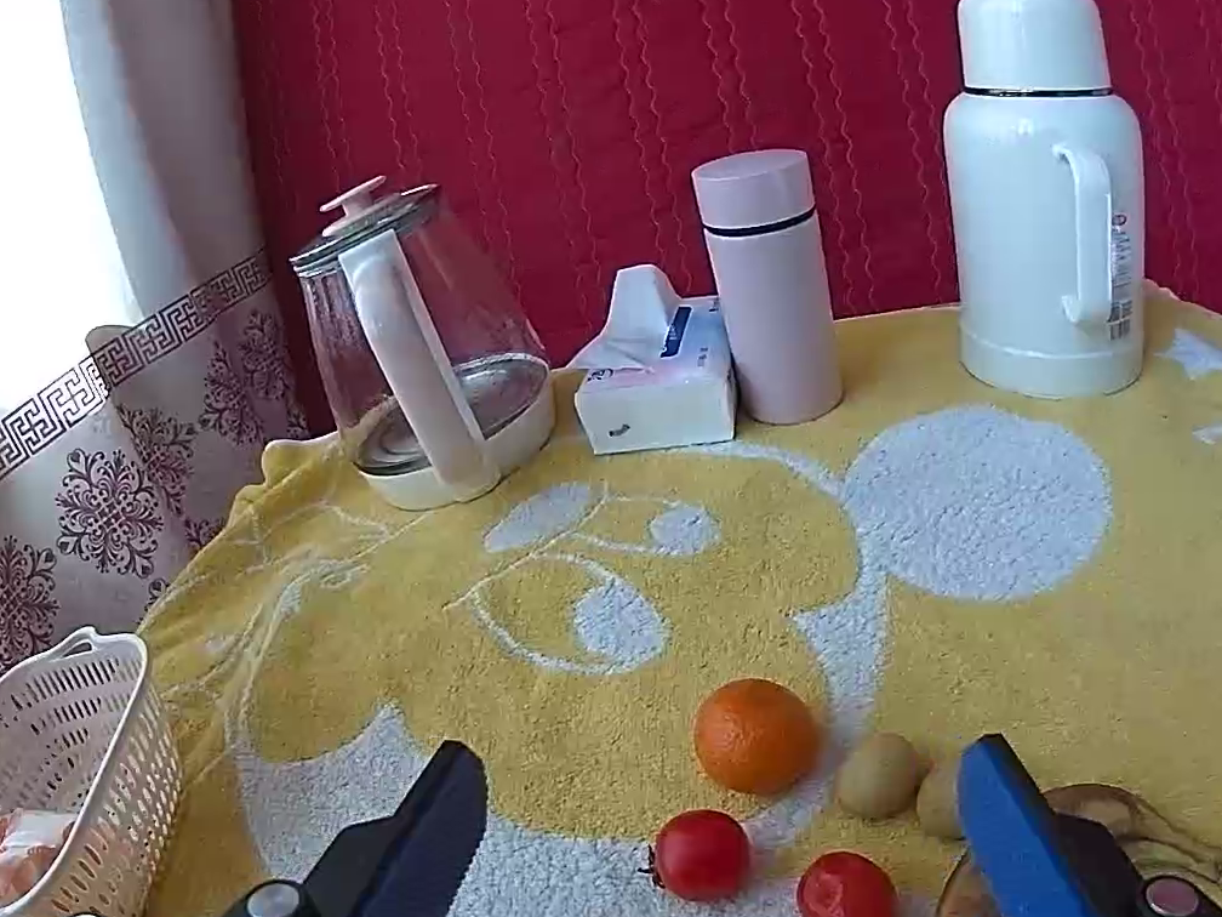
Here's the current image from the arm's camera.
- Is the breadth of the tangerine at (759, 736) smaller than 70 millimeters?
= Yes.
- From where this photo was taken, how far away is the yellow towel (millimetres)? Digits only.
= 262
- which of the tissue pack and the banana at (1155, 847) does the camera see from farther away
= tissue pack
